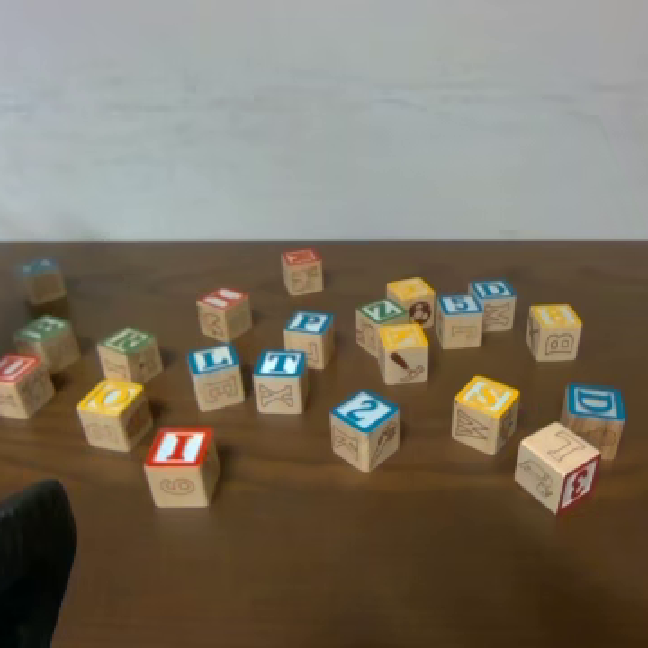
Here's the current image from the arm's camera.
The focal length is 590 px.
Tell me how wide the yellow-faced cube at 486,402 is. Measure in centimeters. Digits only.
3.8
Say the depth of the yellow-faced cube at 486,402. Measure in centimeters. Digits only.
34.3
